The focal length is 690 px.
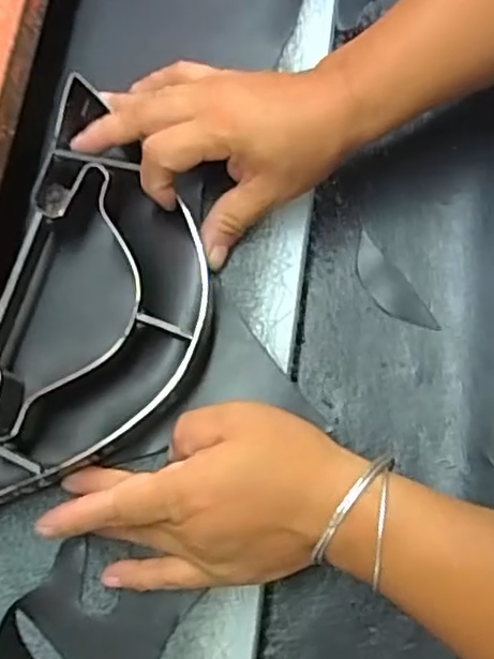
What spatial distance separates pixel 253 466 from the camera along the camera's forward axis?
12.75 inches

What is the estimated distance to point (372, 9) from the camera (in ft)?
1.499

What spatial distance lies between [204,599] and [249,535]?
6.5cm

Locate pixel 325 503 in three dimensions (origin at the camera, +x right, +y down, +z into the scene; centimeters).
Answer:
(3.8, 8.2, 32.2)

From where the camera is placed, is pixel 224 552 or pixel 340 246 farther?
pixel 340 246

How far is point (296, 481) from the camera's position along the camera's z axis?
1.063 ft

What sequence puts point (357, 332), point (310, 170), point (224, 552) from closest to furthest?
point (224, 552) < point (310, 170) < point (357, 332)

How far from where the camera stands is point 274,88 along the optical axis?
14.98 inches

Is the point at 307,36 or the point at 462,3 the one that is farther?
the point at 307,36

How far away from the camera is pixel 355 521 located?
32.3 centimetres

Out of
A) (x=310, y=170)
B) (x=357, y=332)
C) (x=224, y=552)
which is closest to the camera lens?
(x=224, y=552)

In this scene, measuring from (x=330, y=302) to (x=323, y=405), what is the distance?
67mm

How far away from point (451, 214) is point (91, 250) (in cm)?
22.9

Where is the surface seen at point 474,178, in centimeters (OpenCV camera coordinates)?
(15.1, -10.0, 43.8)

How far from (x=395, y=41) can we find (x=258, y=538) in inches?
10.79

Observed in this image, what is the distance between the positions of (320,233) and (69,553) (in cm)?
24.4

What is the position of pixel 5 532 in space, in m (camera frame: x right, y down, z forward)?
(-0.129, 0.110, 0.390)

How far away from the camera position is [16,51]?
0.396 metres

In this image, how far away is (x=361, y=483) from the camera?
327mm

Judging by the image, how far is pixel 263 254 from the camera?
415 millimetres

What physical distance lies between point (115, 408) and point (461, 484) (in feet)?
0.676

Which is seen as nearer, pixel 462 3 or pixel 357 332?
pixel 462 3

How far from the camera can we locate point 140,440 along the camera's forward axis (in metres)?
0.398
